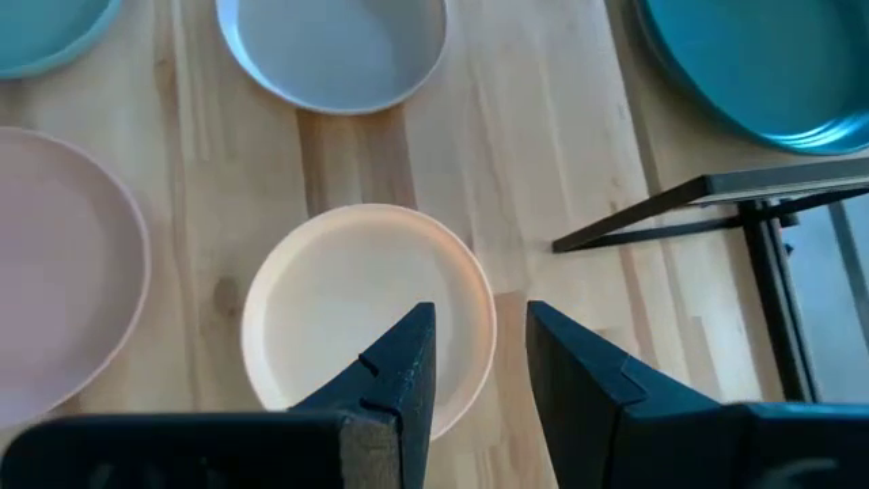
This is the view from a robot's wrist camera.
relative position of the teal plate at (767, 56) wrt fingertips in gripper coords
192 mm right, 71 mm up and 201 mm forward
